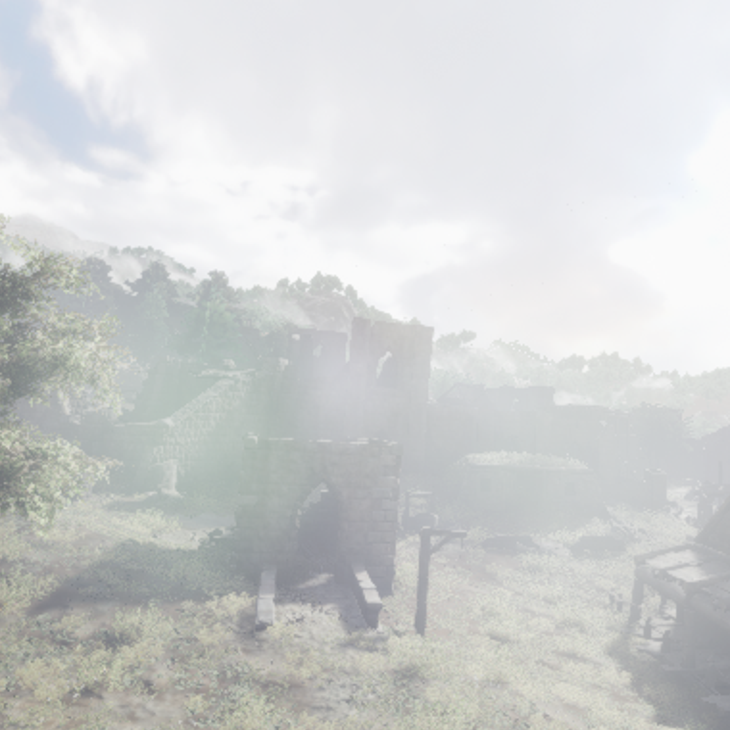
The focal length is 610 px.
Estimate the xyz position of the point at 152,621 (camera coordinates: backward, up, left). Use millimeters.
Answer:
(-17070, -6781, 5429)

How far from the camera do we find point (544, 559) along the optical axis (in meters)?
29.6

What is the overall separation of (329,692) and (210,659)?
320cm

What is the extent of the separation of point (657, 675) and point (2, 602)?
19.6 metres

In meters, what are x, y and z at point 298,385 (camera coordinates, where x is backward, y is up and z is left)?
(-44.80, -1.58, 4.44)

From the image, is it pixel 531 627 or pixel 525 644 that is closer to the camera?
pixel 525 644

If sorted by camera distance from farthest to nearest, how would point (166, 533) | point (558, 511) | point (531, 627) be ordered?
point (558, 511)
point (166, 533)
point (531, 627)

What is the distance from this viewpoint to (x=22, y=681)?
14.8m

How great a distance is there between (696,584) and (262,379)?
30.5 metres

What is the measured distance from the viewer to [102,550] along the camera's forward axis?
72.5 feet

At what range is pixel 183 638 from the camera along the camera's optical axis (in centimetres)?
1682

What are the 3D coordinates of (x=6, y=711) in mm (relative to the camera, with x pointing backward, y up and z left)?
(-13553, -7048, 7112)

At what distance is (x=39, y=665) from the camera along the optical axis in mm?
15178

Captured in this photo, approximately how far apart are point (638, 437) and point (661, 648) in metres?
60.5

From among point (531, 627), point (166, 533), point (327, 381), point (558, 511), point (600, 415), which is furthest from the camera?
point (600, 415)

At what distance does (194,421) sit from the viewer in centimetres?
3788

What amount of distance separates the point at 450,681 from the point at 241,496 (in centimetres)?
1087

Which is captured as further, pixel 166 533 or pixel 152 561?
pixel 166 533

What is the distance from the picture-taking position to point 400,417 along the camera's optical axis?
45326 millimetres

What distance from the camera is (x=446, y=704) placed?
14.4 metres

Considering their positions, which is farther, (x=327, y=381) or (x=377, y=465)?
(x=327, y=381)

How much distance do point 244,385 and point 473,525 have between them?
17.5m

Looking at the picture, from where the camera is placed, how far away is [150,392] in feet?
164
